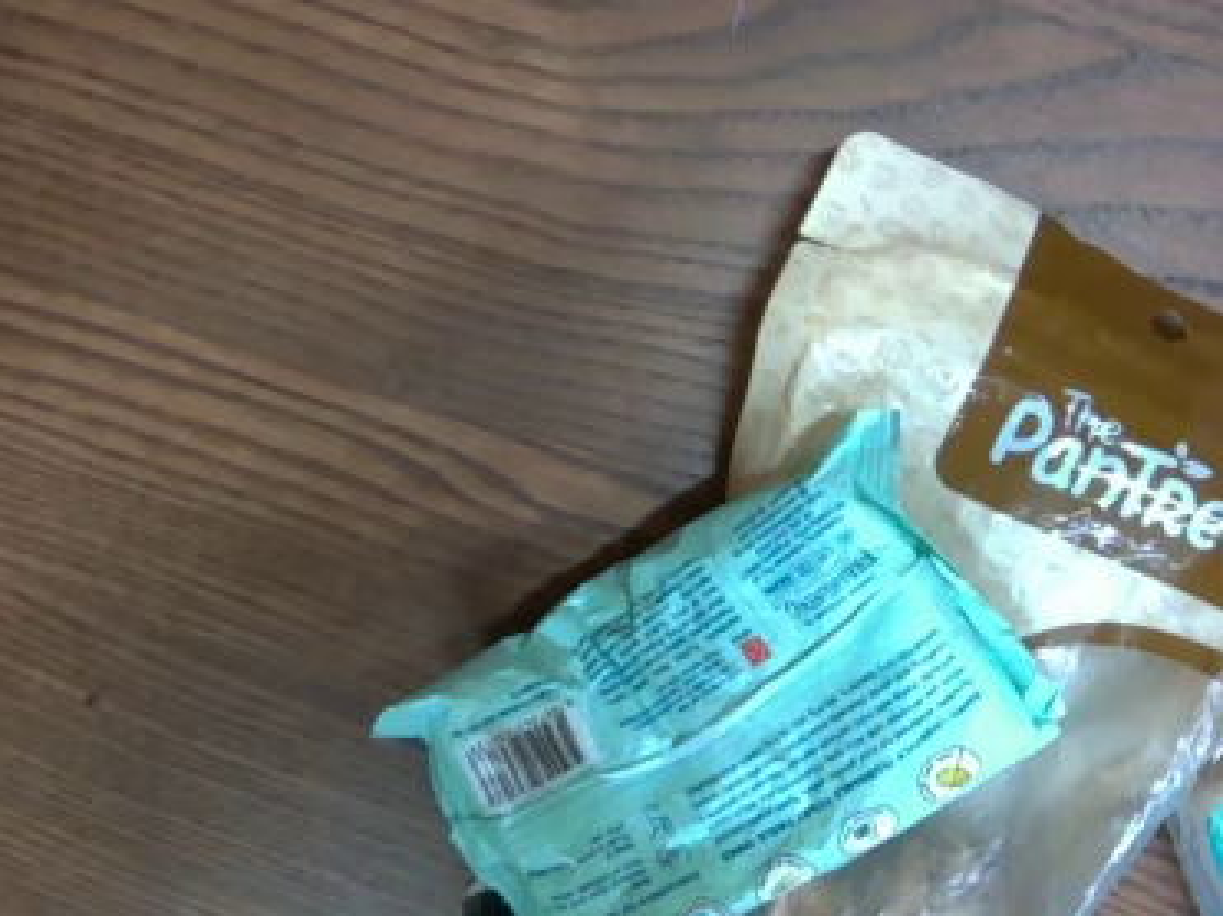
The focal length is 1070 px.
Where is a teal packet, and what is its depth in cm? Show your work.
Location: (773, 687)
Edge pixels: (480, 872), (956, 577)
Span in the image = sqrt((956 - 480)^2 + (872 - 577)^2) = 560 px
True span ≈ 11.4 cm
Distance from the camera = focal length * true span / span in the image = 1070 * 11.4 / 560 = 21.8 cm
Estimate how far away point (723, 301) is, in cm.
24.7
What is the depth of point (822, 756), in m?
0.21
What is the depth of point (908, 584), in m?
0.20
